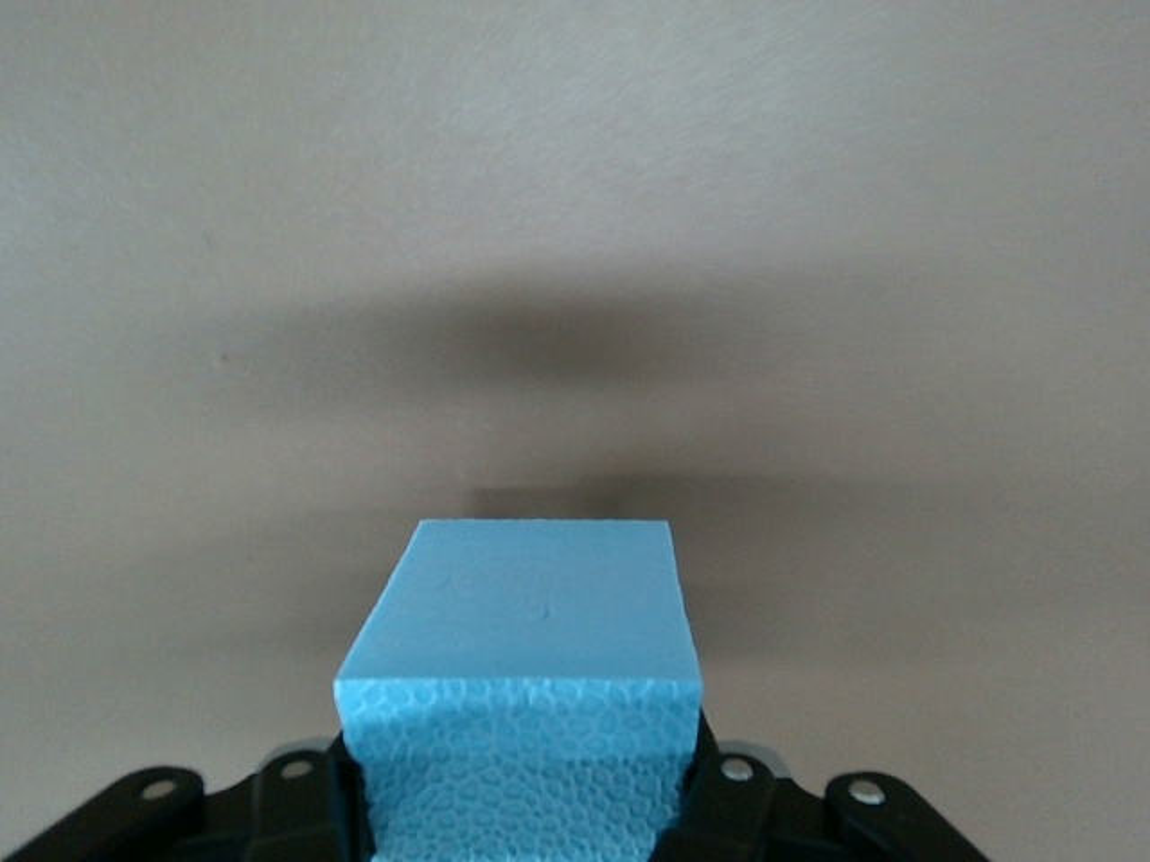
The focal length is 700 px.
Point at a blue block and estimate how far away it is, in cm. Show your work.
Position in the image: (521, 686)
Edges: (335, 691), (701, 691)
Span in pixels = 701 - 335 = 366 px
Physical span ≈ 6.0 cm
Depth = focal length × physical span / span in pixels = 700 × 6.0 / 366 = 11.5 cm
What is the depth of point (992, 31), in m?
0.151
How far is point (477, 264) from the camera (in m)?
0.170
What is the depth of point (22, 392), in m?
0.183
